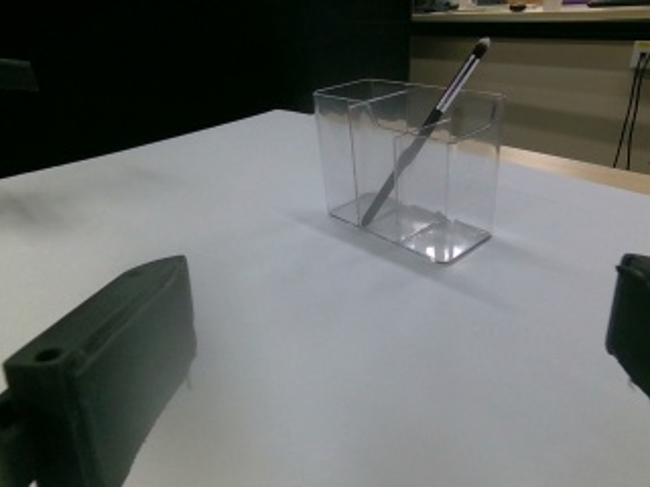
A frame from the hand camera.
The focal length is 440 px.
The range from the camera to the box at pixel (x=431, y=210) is 0.28 m.
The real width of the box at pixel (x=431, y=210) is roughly 0.13 m.
